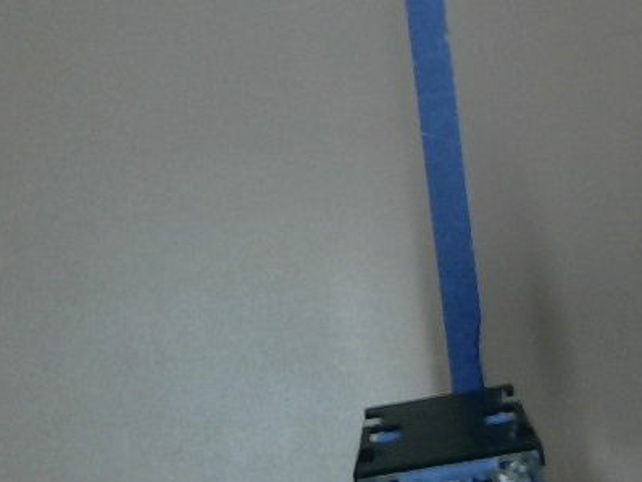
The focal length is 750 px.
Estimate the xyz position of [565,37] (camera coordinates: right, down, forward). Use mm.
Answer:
(61, -51, 184)

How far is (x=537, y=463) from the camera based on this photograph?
0.431ft

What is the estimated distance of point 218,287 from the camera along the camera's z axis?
20.5 centimetres

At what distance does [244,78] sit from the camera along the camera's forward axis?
200mm

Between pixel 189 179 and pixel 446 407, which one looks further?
pixel 189 179

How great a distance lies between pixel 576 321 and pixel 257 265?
0.279 ft

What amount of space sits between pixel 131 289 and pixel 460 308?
0.089 metres

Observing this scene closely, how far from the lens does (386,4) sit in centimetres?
19.2

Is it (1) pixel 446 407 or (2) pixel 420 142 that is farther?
(2) pixel 420 142

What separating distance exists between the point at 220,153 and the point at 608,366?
0.116 m

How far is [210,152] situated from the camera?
8.00 inches

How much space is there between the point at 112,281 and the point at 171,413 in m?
0.040

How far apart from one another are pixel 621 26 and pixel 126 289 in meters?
0.146

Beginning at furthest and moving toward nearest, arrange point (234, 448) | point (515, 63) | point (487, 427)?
1. point (234, 448)
2. point (515, 63)
3. point (487, 427)

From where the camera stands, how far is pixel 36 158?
0.213 metres

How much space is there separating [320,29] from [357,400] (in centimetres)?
9.7

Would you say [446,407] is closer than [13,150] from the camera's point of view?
Yes

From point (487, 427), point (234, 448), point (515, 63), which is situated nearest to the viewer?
point (487, 427)

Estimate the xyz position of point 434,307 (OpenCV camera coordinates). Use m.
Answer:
(0.030, 0.017, 0.193)

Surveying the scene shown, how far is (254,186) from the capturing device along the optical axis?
201 millimetres

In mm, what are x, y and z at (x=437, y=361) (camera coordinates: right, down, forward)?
(31, 32, 194)

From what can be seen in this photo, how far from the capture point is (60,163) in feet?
0.694

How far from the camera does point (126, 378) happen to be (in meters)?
0.212
